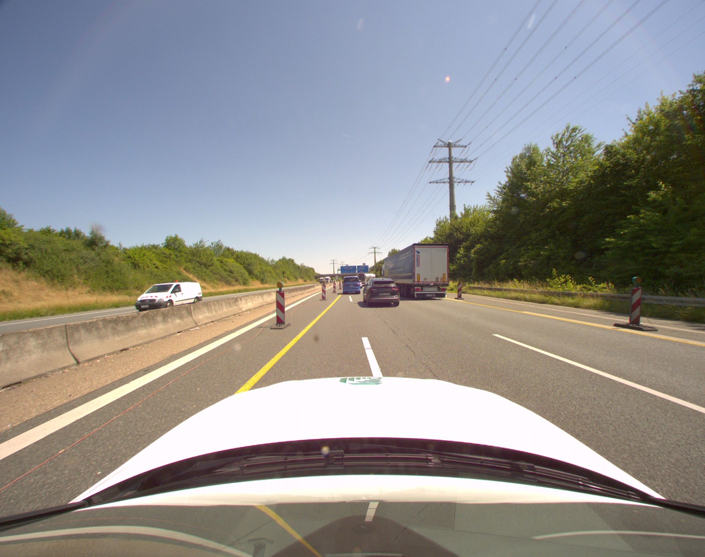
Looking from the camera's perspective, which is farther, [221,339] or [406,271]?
[406,271]

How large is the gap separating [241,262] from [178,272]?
3445 centimetres

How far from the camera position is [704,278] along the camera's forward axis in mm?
11226

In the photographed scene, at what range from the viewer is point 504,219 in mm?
30000

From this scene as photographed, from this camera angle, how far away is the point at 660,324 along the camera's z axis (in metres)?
8.02

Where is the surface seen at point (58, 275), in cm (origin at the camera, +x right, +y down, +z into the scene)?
(-2943, -19, 2601)

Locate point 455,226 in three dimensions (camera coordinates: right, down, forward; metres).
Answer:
(16.56, -8.46, 44.61)

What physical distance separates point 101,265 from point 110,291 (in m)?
3.99

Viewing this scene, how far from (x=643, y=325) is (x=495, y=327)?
156 inches

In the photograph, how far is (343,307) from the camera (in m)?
14.2

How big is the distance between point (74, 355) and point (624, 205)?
1004 inches

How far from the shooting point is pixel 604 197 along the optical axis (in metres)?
17.6

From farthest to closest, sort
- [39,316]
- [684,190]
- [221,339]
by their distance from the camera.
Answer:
[39,316] > [684,190] > [221,339]

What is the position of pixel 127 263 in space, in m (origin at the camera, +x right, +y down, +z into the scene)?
(-33.16, -1.86, 38.06)

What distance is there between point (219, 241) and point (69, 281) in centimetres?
5329

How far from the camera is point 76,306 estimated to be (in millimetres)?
22012

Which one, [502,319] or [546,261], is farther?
[546,261]

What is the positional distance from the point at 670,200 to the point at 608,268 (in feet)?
15.1

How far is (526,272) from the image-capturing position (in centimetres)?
2303

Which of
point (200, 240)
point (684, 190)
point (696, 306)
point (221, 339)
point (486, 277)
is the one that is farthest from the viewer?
point (200, 240)

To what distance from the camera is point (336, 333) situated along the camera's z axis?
750 centimetres

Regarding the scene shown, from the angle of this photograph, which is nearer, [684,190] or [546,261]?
[684,190]

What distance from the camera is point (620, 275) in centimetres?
1465
